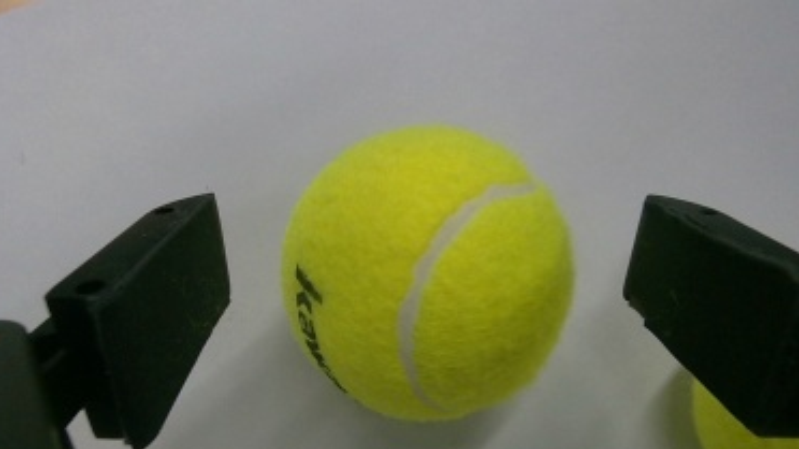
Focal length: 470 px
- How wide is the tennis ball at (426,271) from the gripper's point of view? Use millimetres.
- Around 57 mm, I'd say.
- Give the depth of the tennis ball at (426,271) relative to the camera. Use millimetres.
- 78 mm from the camera.
